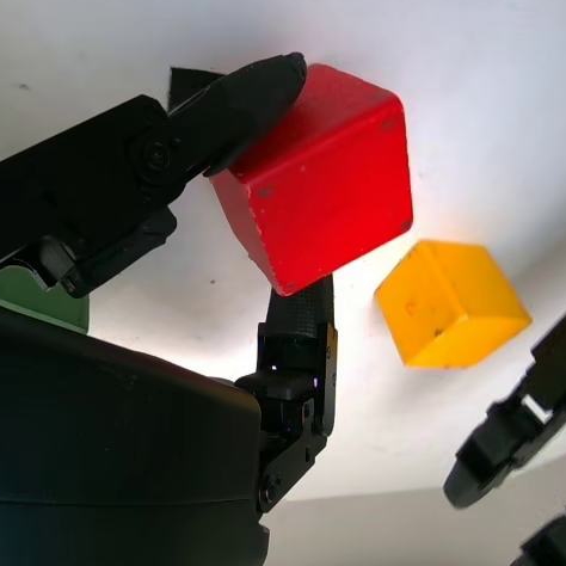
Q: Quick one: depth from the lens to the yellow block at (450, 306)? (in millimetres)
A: Measured from the camera, the yellow block at (450, 306) is 218 mm away.
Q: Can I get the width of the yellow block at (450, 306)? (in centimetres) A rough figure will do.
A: The breadth of the yellow block at (450, 306) is about 6 cm.
